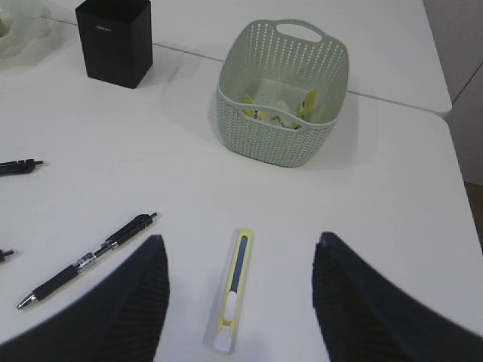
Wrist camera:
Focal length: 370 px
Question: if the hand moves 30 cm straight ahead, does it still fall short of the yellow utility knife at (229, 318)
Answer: no

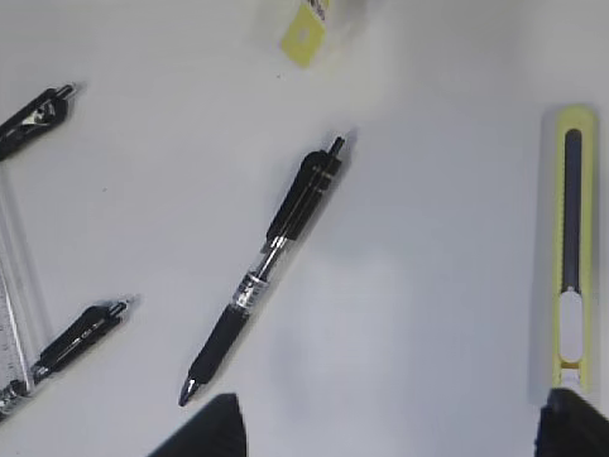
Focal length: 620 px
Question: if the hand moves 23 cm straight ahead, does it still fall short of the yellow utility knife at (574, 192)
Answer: no

